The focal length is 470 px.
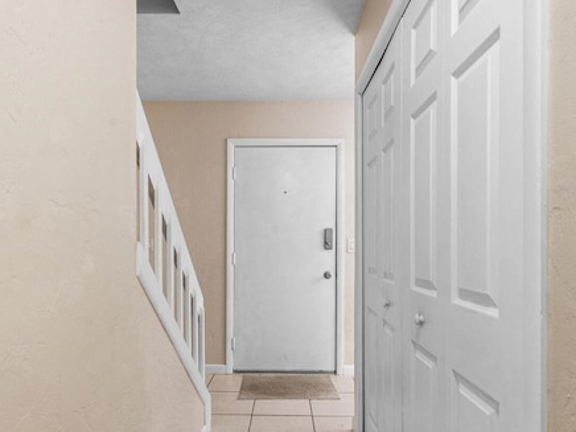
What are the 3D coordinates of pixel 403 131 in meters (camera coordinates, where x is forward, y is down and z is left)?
(1.75, -0.31, -0.42)

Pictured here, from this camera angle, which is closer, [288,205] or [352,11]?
[352,11]

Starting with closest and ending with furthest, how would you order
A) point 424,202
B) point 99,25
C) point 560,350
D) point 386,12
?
1. point 560,350
2. point 99,25
3. point 424,202
4. point 386,12

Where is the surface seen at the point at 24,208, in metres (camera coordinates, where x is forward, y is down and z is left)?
(0.84, -0.01, 0.47)

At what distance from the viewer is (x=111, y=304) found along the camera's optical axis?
1.25 m

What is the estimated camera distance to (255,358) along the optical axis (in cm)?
416

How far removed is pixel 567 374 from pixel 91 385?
1014 mm

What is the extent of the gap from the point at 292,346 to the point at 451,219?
314 centimetres

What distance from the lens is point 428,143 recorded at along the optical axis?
1.46 m

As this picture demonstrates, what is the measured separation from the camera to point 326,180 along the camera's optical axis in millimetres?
4251

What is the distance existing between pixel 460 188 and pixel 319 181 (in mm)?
3039

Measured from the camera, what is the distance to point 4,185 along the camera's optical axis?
78 centimetres

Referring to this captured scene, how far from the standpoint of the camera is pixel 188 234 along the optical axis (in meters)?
4.23

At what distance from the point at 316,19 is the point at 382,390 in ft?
6.78

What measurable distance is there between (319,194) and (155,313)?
2711 millimetres

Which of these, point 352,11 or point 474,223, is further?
point 352,11

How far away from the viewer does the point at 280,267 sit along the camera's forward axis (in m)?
4.21

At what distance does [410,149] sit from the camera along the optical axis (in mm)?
1657

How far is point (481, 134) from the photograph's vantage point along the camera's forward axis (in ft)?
3.62

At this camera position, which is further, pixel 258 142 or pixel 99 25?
pixel 258 142

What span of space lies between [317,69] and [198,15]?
108 centimetres

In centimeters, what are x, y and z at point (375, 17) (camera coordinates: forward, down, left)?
(232, -95, -42)

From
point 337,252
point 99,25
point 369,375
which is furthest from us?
point 337,252
